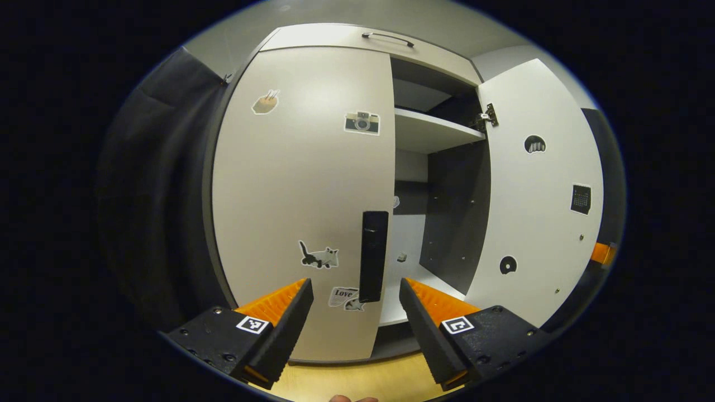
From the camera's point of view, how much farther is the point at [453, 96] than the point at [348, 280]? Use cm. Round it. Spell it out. Thirteen centimetres.
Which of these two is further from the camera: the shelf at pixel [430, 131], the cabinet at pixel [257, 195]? The shelf.
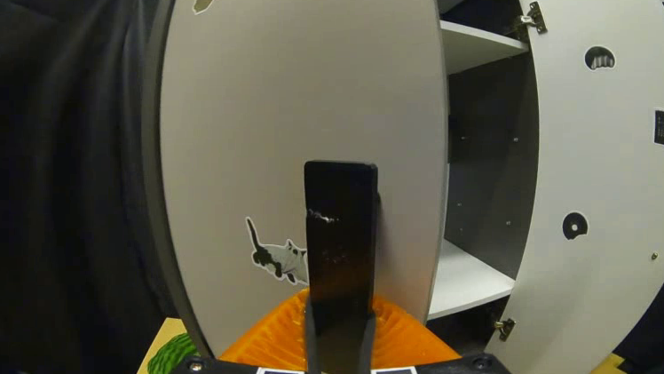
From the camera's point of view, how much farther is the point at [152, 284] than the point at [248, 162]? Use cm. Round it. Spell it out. Fifty-eight centimetres.
